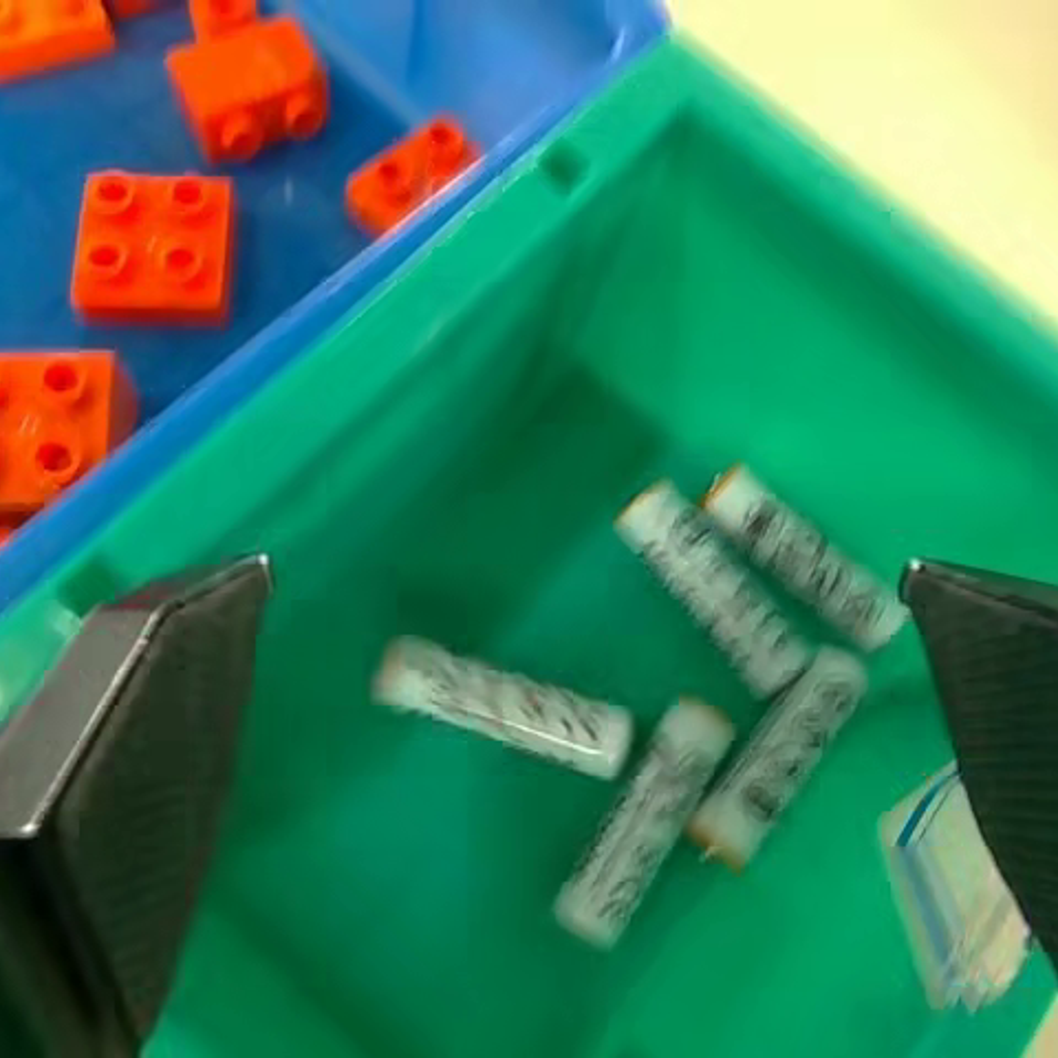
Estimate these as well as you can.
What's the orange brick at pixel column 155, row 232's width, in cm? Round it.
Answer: Around 3 centimeters across.
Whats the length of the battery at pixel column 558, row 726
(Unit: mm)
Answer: I'd put the battery at pixel column 558, row 726 at 53 millimeters.
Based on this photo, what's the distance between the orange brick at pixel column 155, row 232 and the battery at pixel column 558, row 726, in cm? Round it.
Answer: Straight line: 14 centimeters.
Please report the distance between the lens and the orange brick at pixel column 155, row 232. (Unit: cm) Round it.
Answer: I'd say 19 centimeters.
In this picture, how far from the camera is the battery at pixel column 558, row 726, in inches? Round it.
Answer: Roughly 7 inches.
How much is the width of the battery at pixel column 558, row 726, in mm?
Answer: 13 millimeters or so.
